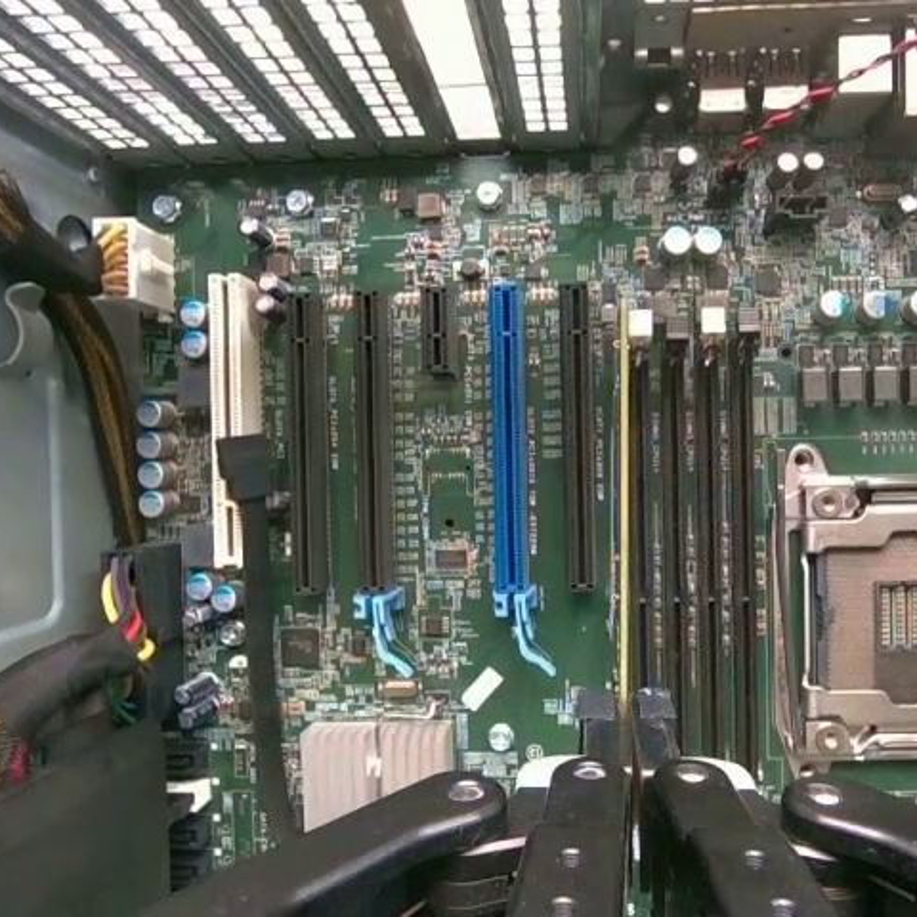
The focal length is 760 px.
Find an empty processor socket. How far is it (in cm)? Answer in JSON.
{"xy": [900, 612], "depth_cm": 22.3}
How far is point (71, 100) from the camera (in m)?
0.189
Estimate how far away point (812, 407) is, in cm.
22.5
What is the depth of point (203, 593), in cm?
22.4
